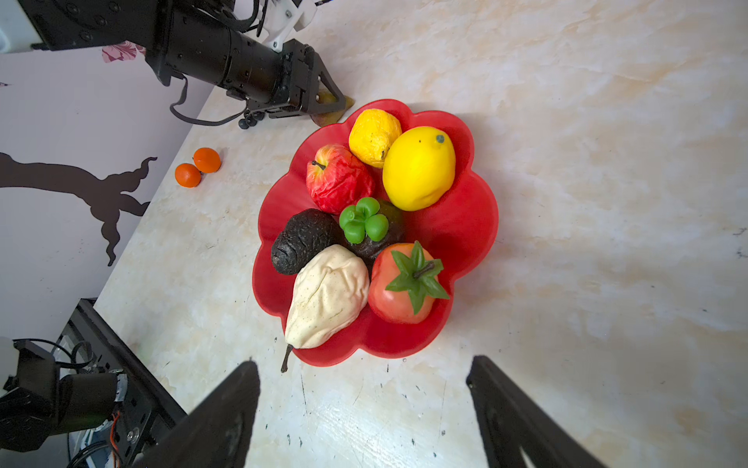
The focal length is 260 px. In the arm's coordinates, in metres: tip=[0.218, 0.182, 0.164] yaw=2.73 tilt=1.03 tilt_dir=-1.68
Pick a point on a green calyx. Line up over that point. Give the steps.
Green calyx: pixel (419, 270)
Going straight down, the gripper lands at: (450, 377)
Error right in the image ≈ 0.001 m
Error up in the image ≈ 0.064 m
Image right, in the arm's axes = (cos(yaw), sin(yaw)) = (cos(2.73), sin(2.73)) = (-0.916, 0.400)
Image up, in the arm's axes = (-sin(yaw), cos(yaw)) = (-0.400, -0.916)
Move = error right * image right + error up * image up = 0.001 * (-0.916, 0.400) + 0.064 * (-0.400, -0.916) = (-0.027, -0.058) m
Target = tip + move = (0.218, 0.182) + (-0.027, -0.058) = (0.191, 0.124) m
Length of the move = sqrt((-0.027)^2 + (-0.058)^2) = 0.064 m
Lined up before moving (within 0.02 m)? 0.064 >= 0.02, so no
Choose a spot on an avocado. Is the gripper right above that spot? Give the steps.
Avocado: pixel (313, 231)
Going straight down, the gripper lands at: (450, 377)
Error right in the image ≈ -0.103 m
Error up in the image ≈ 0.119 m
Image right, in the arm's axes = (cos(yaw), sin(yaw)) = (cos(2.73), sin(2.73)) = (-0.916, 0.400)
Image up, in the arm's axes = (-sin(yaw), cos(yaw)) = (-0.400, -0.916)
Move = error right * image right + error up * image up = -0.103 * (-0.916, 0.400) + 0.119 * (-0.400, -0.916) = (0.047, -0.150) m
Target = tip + move = (0.218, 0.182) + (0.047, -0.150) = (0.265, 0.032) m
Length of the move = sqrt(0.047^2 + (-0.150)^2) = 0.157 m
Lined up (within 0.02 m)? 0.157 >= 0.02, so no
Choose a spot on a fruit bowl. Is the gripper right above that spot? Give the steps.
Fruit bowl: pixel (456, 228)
Going straight down, the gripper lands at: (450, 377)
Error right in the image ≈ 0.026 m
Error up in the image ≈ 0.111 m
Image right, in the arm's axes = (cos(yaw), sin(yaw)) = (cos(2.73), sin(2.73)) = (-0.916, 0.400)
Image up, in the arm's axes = (-sin(yaw), cos(yaw)) = (-0.400, -0.916)
Move = error right * image right + error up * image up = 0.026 * (-0.916, 0.400) + 0.111 * (-0.400, -0.916) = (-0.068, -0.091) m
Target = tip + move = (0.218, 0.182) + (-0.068, -0.091) = (0.150, 0.091) m
Length of the move = sqrt((-0.068)^2 + (-0.091)^2) = 0.114 m
Lined up (within 0.02 m)? 0.114 >= 0.02, so no
